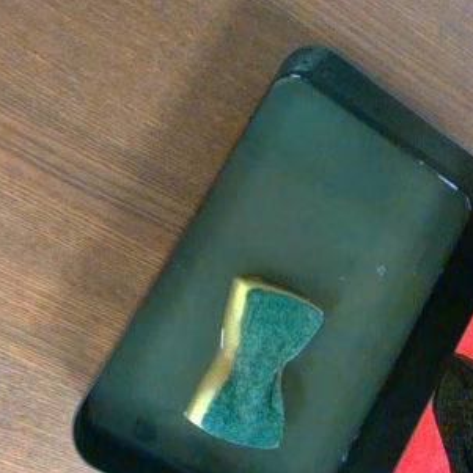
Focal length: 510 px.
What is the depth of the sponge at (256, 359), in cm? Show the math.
Physical size: about 9.3 cm
Endpoints: (227, 441), (283, 289)
Apparent size = sqrt((283 - 227)^2 + (441 - 289)^2) = 162 px
Distance from the camera = focal length * physical size / apparent size = 510 * 9.3 / 162 = 29.3 cm
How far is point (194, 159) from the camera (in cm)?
32.3
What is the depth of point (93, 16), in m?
0.311
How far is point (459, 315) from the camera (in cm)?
32.3
